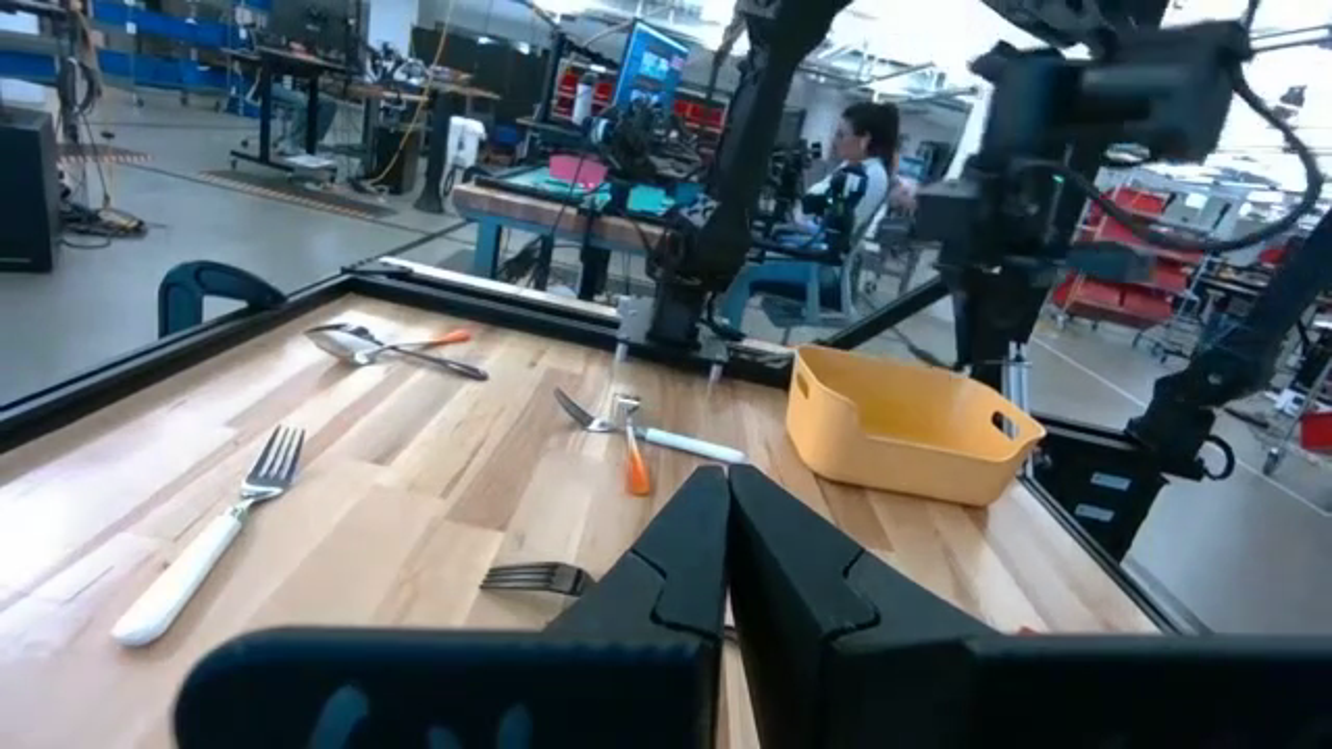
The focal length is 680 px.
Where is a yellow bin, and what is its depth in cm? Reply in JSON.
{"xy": [918, 423], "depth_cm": 68.4}
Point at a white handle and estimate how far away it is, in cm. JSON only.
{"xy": [163, 600], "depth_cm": 29.7}
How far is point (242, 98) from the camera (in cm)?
522.6
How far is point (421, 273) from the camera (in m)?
0.837
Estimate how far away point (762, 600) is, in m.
0.078
